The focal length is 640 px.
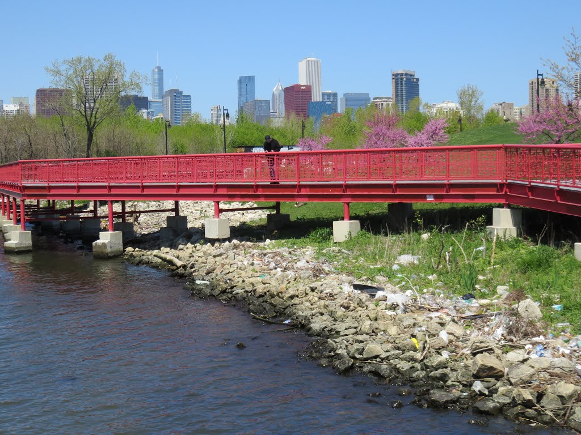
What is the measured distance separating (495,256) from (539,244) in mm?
1288

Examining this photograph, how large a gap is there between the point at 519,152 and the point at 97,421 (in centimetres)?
1560

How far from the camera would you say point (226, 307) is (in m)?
19.2

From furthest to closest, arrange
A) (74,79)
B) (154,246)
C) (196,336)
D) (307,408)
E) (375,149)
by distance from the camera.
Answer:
(74,79), (154,246), (375,149), (196,336), (307,408)

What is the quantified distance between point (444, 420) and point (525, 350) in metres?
2.45

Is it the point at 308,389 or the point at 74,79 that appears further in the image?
the point at 74,79

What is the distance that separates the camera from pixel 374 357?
44.2ft

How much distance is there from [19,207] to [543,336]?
48907mm

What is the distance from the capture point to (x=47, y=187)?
32188mm

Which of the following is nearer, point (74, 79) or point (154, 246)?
point (154, 246)

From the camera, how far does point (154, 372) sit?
14047mm

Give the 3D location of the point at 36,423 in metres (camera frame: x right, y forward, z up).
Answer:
(-4.70, 11.76, -3.81)

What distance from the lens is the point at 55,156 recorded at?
70750 millimetres

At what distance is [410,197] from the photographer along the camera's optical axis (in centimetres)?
2327

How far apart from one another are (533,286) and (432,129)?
3195 centimetres

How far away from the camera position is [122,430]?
1139 cm

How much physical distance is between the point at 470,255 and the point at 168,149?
64.6m

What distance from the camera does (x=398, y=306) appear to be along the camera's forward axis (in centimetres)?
1569

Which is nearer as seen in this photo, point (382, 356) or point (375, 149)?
point (382, 356)

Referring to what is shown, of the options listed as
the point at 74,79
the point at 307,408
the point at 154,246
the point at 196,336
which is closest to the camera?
the point at 307,408

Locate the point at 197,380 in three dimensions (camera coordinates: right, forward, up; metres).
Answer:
(-1.98, 13.51, -3.46)

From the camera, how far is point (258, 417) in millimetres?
11680

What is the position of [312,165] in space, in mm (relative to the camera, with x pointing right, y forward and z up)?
(860, 25078, 2043)
